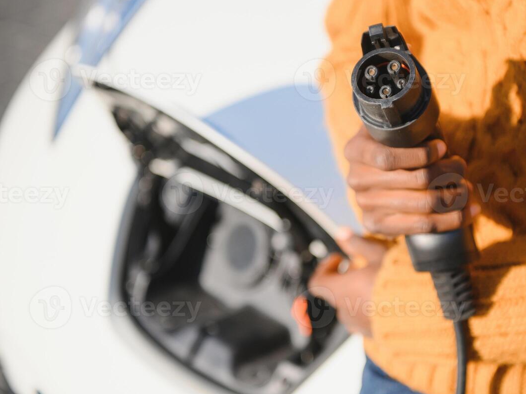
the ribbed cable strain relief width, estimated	0.023 m
